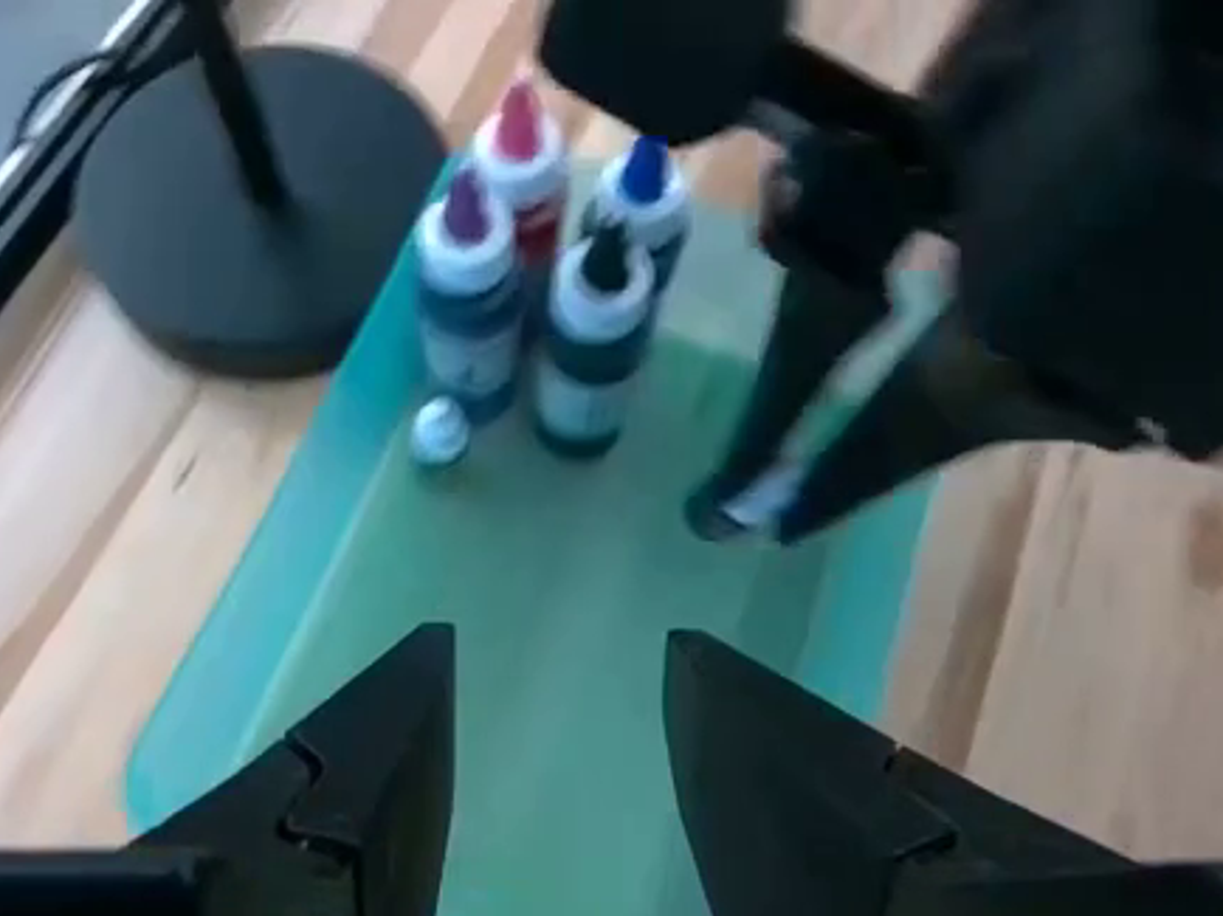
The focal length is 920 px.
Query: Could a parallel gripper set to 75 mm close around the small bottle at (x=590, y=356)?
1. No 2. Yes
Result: 2. Yes
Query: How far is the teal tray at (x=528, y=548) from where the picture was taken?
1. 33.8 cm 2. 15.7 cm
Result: 1. 33.8 cm
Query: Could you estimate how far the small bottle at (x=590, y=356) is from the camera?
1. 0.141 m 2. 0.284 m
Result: 2. 0.284 m
